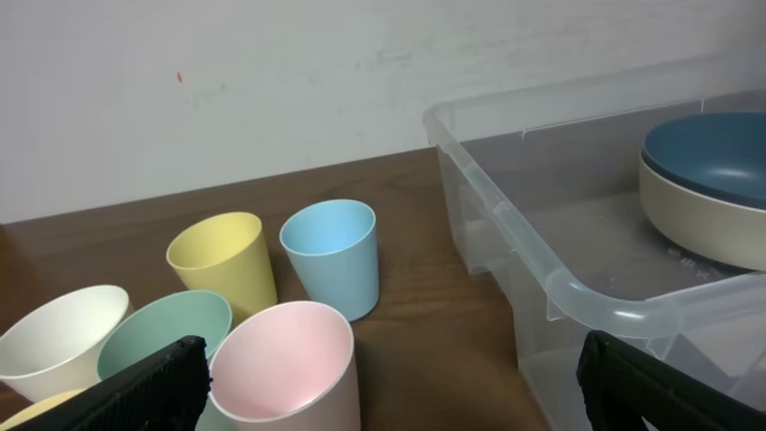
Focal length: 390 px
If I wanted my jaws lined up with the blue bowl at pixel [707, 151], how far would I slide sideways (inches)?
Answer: For the blue bowl at pixel [707, 151]: 12 in to the right.
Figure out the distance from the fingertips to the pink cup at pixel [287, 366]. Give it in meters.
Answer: That's about 0.17 m.
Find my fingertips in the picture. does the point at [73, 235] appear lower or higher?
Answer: The point at [73, 235] is higher in the picture.
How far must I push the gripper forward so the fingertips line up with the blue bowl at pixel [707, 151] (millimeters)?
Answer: Around 285 mm to go.
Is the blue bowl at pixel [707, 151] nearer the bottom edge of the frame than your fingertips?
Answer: No.
